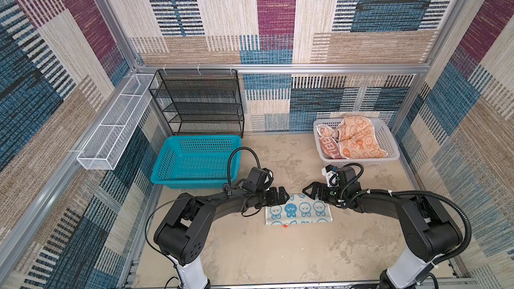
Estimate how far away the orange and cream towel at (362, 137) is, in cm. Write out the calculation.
Real span ≈ 21.1 cm
Endpoints: (362, 116), (362, 158)
Span in pixels = 158 - 116 = 42 px
Focal length ≈ 230 px
Depth = focal length · real span / span in pixels = 230 · 21.1 / 42 = 115.5 cm
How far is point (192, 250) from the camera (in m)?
0.48
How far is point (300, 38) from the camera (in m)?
0.88
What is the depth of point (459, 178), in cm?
83.2
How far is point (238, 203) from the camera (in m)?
0.66
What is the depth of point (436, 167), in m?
0.95
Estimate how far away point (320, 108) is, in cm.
116.1
